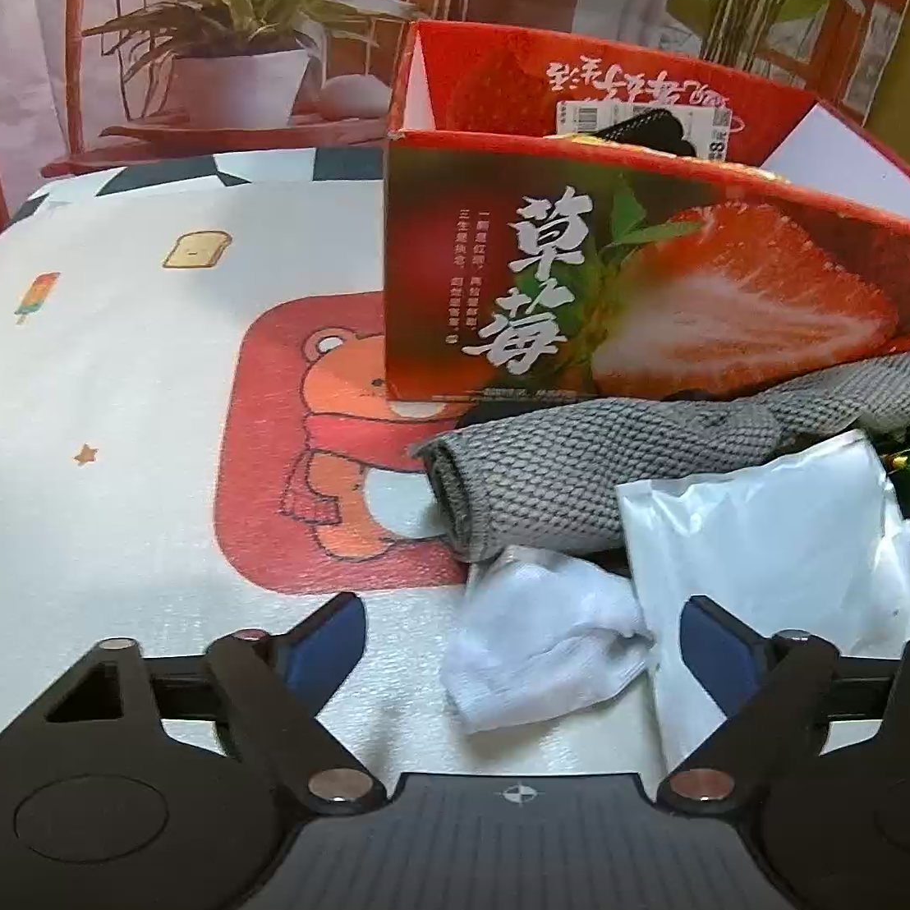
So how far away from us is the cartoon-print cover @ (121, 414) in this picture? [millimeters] about 236 mm
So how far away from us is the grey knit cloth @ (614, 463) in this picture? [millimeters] about 204 mm
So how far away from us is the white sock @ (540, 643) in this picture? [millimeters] about 180 mm
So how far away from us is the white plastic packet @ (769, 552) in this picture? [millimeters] about 211 mm
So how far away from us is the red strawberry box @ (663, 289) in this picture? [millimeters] about 230 mm
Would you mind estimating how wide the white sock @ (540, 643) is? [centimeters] about 6.4 cm
